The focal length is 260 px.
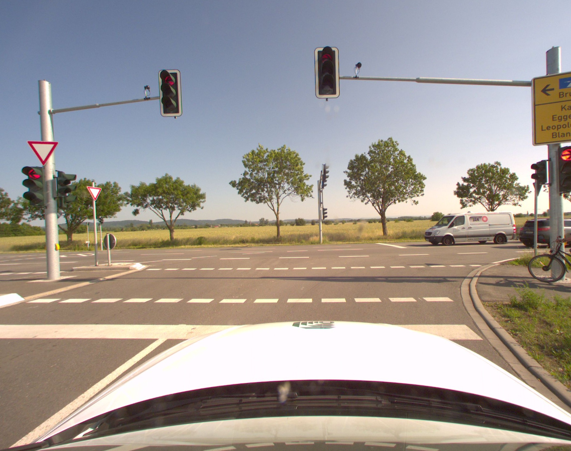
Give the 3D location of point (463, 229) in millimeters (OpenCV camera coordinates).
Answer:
(12331, 306, 16529)

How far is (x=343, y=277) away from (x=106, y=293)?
19.6ft

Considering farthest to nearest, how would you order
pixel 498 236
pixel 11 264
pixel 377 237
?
1. pixel 377 237
2. pixel 498 236
3. pixel 11 264

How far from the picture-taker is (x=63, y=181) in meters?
8.70

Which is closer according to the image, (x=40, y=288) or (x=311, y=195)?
(x=40, y=288)

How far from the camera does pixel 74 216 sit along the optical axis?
38.0m

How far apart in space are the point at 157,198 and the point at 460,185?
41.7 meters

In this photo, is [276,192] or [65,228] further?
[65,228]

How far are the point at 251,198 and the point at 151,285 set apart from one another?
1142 inches

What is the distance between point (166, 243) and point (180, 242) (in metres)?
1.77

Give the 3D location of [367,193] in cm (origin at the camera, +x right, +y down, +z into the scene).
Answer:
(1162, -451, 3516)

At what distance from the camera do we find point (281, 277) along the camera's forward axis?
7755 mm

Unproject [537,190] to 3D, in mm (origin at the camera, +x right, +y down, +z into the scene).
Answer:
(8983, -1215, 8284)

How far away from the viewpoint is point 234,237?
131 feet

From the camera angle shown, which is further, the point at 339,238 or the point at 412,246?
the point at 339,238

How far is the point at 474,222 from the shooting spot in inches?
649

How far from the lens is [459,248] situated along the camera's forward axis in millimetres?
14321

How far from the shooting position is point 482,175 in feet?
100

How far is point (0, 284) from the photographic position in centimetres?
830

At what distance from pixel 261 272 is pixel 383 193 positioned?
26.5 metres

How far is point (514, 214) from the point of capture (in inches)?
642

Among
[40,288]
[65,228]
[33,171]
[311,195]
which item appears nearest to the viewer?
[40,288]

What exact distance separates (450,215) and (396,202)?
1977 centimetres
